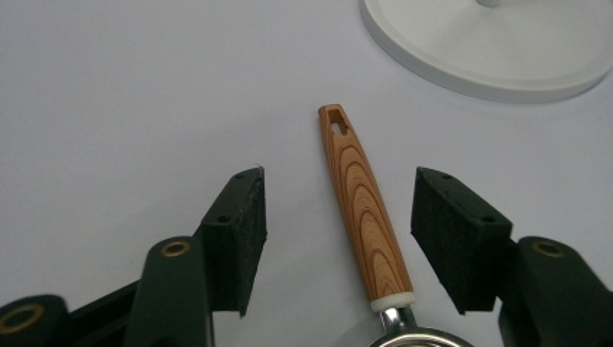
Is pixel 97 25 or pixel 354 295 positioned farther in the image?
pixel 97 25

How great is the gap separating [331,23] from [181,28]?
0.404 ft

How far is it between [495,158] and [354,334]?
0.136 meters

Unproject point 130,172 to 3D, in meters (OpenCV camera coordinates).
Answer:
(-0.103, -0.001, 0.183)

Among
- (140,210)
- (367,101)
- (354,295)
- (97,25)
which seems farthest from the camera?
(97,25)

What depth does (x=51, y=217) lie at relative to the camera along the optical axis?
0.168 metres

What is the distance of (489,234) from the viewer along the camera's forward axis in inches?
2.75

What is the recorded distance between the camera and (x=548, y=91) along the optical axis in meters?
0.212

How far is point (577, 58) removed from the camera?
0.761 feet

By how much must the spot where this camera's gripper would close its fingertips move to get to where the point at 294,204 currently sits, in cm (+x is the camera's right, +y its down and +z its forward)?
(-1.7, 1.0, 6.2)

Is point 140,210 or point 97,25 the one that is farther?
point 97,25

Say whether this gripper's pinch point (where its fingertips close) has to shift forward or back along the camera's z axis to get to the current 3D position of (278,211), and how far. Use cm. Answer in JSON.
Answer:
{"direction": "forward", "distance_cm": 5.9}

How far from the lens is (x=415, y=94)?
8.67 inches

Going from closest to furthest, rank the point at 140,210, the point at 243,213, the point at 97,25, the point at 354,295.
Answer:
1. the point at 243,213
2. the point at 354,295
3. the point at 140,210
4. the point at 97,25

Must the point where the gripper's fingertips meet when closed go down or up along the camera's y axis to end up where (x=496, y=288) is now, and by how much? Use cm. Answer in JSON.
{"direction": "down", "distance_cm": 2.0}

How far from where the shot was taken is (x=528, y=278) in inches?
2.41

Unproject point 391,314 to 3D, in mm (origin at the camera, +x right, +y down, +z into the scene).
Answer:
(37, 61, 136)

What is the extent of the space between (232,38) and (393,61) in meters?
0.128

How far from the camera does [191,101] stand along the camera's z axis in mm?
213

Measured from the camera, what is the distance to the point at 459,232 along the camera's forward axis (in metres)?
0.078

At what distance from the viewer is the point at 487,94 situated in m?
0.215

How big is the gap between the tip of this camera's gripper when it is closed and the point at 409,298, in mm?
64

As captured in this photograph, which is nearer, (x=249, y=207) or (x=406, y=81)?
(x=249, y=207)

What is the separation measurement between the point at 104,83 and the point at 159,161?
8.6 centimetres

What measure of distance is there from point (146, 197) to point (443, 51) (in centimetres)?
22.3

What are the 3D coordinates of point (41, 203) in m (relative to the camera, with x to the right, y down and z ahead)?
(-0.148, 0.016, 0.173)

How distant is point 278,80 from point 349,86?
0.051m
